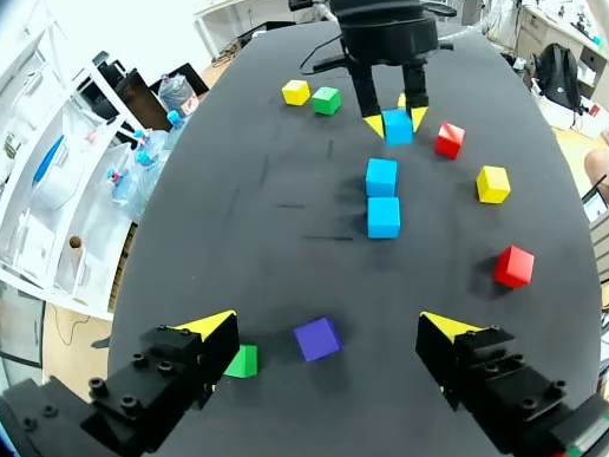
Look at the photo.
| lens-to-purple cube at [315, 339] distance | 19.0 cm |
| lens-to-spot at pixel [367, 285] distance | 22.7 cm |
| lens-to-spot at pixel [430, 95] distance | 31.6 cm |
